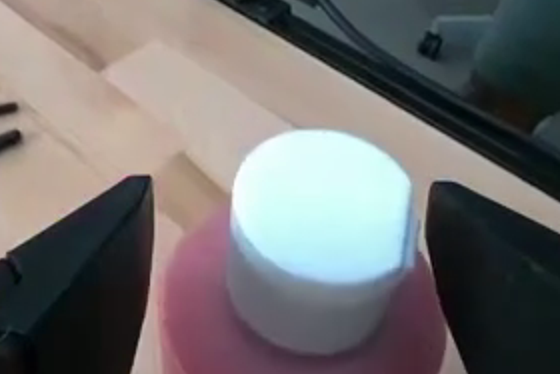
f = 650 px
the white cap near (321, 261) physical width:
1.0 inches.
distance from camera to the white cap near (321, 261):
3.6 inches.
